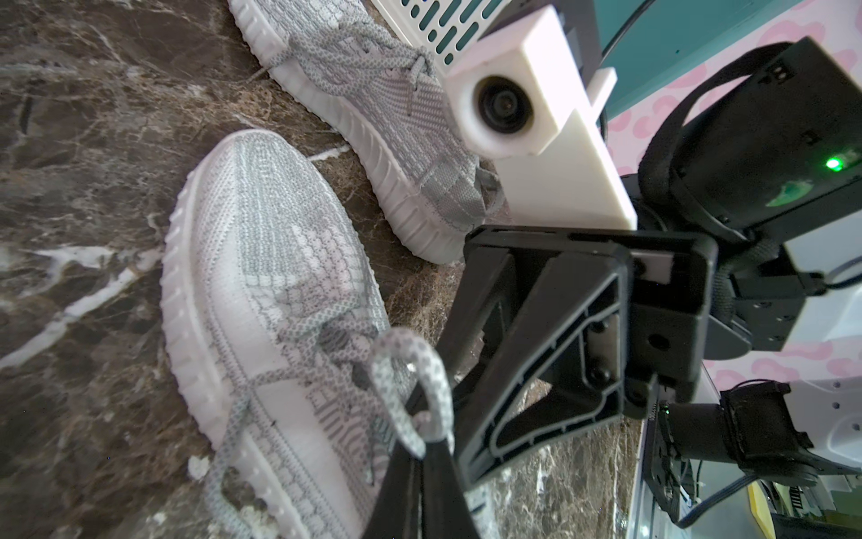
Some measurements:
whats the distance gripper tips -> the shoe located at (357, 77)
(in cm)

17.5

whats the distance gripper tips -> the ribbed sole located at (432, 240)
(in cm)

13.0

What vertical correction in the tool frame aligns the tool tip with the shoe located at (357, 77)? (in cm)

up: 10.1

